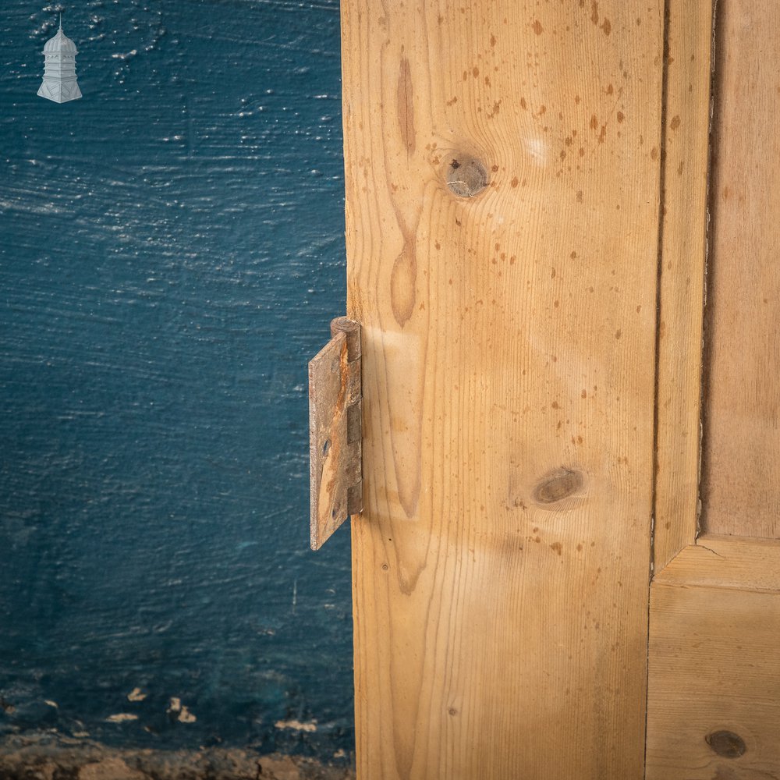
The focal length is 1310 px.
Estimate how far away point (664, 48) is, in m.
0.410
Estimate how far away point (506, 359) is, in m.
0.437
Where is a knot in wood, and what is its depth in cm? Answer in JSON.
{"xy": [558, 486], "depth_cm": 44.5}
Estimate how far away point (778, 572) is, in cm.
44.0
